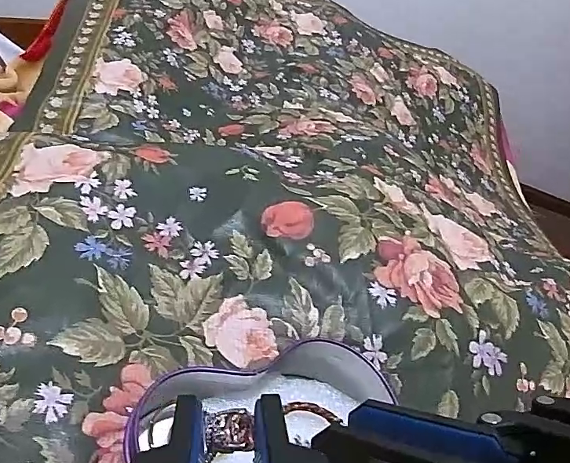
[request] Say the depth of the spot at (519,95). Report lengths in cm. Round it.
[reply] 168 centimetres
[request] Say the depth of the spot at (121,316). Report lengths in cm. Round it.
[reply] 19 centimetres
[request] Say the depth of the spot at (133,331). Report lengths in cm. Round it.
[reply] 19 centimetres
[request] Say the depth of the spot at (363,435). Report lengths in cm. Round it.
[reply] 13 centimetres
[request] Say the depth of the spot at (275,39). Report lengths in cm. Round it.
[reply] 65 centimetres
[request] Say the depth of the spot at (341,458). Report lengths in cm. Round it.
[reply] 13 centimetres
